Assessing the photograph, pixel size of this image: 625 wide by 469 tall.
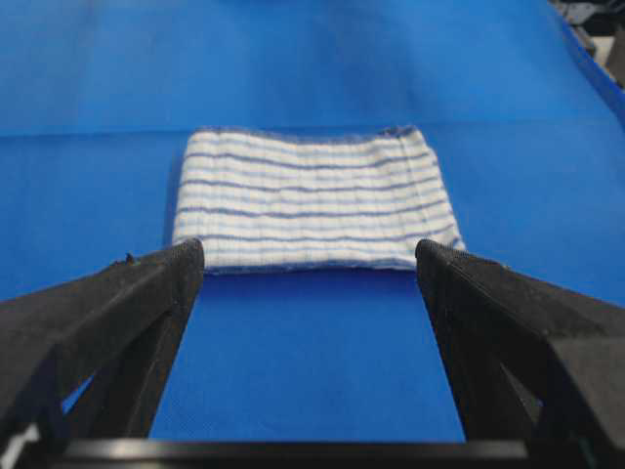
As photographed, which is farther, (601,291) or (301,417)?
(601,291)

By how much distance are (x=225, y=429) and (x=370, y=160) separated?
23.2 cm

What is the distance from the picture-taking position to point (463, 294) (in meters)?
0.125

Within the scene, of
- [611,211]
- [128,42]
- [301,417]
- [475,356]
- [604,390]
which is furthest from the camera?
[128,42]

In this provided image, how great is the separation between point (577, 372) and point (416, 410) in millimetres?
245

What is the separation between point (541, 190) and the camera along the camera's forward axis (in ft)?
1.472

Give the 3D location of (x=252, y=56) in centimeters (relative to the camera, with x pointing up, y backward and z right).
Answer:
(16.5, -58.5, -4.7)

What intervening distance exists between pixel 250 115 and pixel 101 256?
184 mm

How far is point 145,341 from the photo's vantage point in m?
0.139

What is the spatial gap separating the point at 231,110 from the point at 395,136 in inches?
5.50

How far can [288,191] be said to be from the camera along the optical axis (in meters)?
0.432

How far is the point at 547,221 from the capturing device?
425 mm

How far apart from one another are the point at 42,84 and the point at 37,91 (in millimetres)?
11

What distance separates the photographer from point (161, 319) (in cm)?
14.3

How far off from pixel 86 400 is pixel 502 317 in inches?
3.33

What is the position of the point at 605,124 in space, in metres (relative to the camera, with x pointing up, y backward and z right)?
(0.088, -0.509, 0.250)

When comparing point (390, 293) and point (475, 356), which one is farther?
point (390, 293)

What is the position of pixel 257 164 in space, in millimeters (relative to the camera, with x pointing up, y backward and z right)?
(48, -448, -32)

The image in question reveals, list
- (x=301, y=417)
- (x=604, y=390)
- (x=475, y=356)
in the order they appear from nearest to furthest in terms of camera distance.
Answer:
(x=604, y=390) → (x=475, y=356) → (x=301, y=417)

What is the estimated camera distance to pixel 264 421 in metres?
0.316

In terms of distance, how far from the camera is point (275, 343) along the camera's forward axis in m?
0.349

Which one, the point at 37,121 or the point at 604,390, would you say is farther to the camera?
the point at 37,121

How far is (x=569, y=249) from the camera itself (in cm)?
40.5
